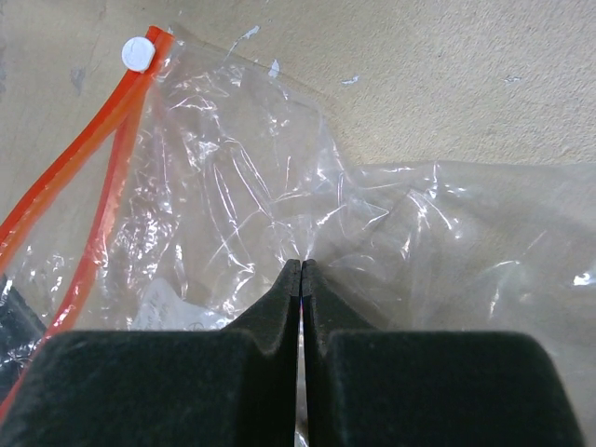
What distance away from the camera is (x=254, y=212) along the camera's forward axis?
0.550 ft

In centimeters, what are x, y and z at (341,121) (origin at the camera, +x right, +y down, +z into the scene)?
(1.5, -4.2, 14.3)

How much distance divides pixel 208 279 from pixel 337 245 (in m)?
0.075

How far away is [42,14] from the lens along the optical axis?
245 mm

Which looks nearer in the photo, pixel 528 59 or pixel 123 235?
pixel 528 59

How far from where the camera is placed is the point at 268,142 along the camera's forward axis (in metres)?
0.162

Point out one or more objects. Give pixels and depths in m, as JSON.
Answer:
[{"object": "zip-top bag", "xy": [233, 186], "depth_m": 0.173}]

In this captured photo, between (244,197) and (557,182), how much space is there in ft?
0.396

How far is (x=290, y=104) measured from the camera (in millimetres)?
154

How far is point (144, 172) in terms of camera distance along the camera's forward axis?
206 mm

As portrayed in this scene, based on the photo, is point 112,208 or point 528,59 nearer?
point 528,59

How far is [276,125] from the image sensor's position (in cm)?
15.9

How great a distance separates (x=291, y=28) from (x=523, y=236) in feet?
0.393

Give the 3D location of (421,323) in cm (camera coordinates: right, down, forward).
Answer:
(4.3, 3.5, 13.3)

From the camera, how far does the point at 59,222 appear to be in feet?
0.844

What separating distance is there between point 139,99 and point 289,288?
5.85 inches

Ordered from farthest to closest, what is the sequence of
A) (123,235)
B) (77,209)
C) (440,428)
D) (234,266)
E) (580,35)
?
1. (77,209)
2. (123,235)
3. (234,266)
4. (580,35)
5. (440,428)

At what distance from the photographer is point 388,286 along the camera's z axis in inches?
5.47
